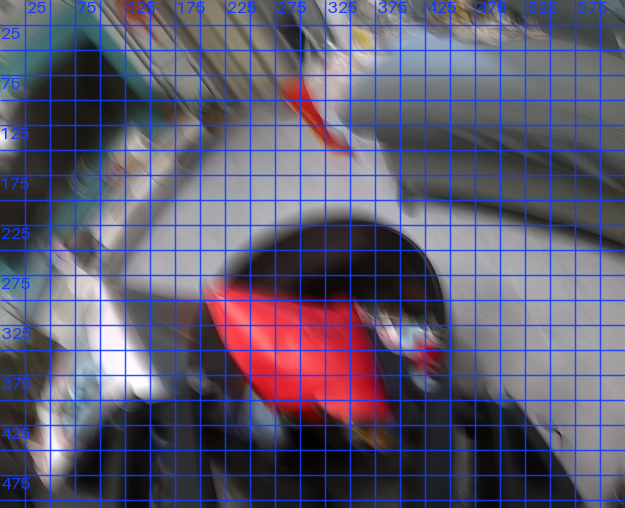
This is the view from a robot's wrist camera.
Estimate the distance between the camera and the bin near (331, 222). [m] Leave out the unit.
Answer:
0.252
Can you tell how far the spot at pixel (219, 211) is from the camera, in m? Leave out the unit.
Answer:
1.263
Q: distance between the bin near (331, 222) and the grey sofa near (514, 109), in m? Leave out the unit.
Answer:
0.358
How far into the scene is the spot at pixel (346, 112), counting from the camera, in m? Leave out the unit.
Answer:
0.520
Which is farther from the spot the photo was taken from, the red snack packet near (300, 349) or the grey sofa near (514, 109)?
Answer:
grey sofa
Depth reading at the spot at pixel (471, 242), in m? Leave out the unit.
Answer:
0.603
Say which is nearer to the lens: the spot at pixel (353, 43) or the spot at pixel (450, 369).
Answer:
spot at pixel (450, 369)
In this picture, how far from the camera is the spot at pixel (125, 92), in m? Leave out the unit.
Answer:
1.495
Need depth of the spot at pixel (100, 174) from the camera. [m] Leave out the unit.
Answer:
1.554
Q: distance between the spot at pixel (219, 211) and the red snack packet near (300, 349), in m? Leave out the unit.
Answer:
1.287
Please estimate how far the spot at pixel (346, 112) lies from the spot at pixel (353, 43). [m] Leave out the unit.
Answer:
1.059
